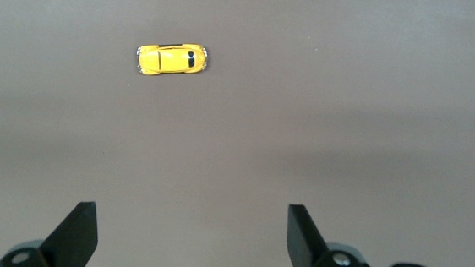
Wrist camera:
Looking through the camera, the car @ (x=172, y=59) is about 50.9 centimetres away.
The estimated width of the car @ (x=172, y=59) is 4.2 centimetres.
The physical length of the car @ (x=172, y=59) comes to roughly 10.9 centimetres.
